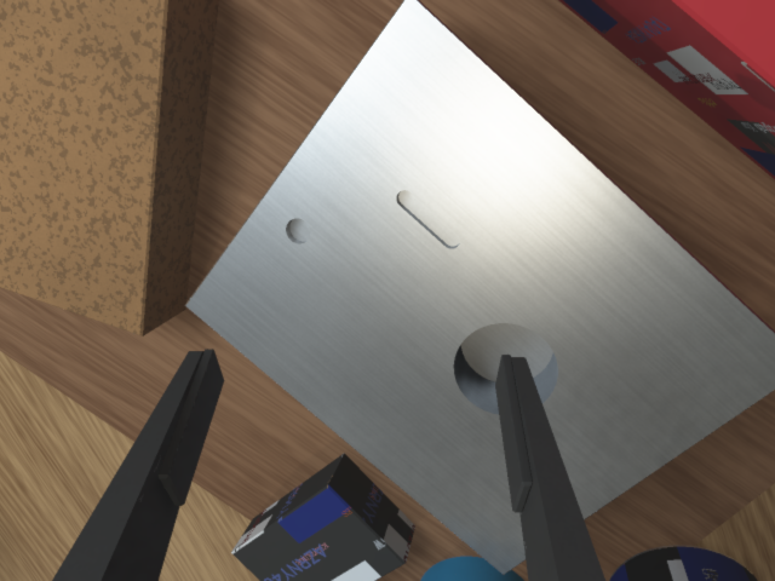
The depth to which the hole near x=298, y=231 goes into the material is 0.3 cm.
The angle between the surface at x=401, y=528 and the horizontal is 90°.
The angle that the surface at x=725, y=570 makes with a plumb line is 0°.
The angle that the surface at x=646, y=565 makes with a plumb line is 0°.
